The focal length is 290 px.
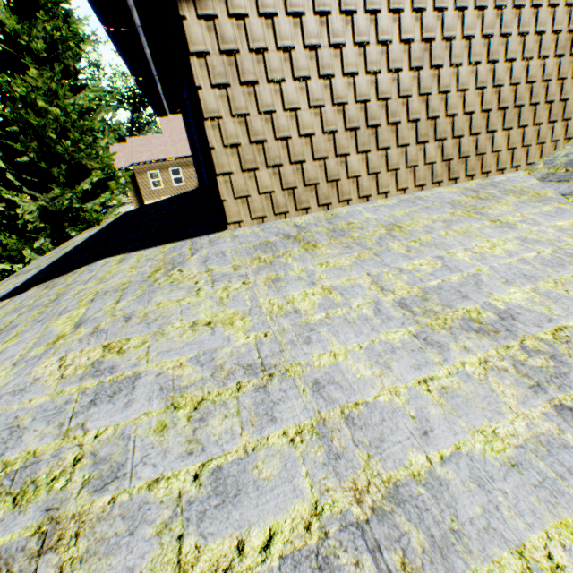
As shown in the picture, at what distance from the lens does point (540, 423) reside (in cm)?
146

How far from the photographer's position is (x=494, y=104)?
423 cm

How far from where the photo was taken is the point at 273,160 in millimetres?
3572

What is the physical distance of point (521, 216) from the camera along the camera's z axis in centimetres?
342

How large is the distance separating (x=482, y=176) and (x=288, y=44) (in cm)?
358

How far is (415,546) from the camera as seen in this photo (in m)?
1.12

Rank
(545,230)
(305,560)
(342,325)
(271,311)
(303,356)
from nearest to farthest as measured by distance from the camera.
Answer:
1. (305,560)
2. (303,356)
3. (342,325)
4. (271,311)
5. (545,230)

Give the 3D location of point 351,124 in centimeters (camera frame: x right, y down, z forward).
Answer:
(84, -209, 371)

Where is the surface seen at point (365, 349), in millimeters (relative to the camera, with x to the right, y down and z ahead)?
(536, 427, 1938)

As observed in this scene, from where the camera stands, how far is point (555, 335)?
6.29 feet

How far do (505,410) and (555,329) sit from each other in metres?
0.88

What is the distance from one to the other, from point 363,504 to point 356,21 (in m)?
4.52

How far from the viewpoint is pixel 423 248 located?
2.98m

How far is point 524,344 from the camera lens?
73.9 inches

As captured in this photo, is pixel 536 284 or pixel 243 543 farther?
pixel 536 284

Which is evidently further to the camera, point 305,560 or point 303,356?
point 303,356

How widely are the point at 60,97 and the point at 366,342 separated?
618 inches

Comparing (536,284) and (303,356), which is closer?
(303,356)

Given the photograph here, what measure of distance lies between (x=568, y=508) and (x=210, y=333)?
2.08m

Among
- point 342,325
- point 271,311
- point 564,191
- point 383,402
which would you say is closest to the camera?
point 383,402

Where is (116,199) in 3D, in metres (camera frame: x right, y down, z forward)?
(-8.47, -4.36, 14.30)

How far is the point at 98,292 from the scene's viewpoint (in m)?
3.23

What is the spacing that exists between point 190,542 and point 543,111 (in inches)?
267
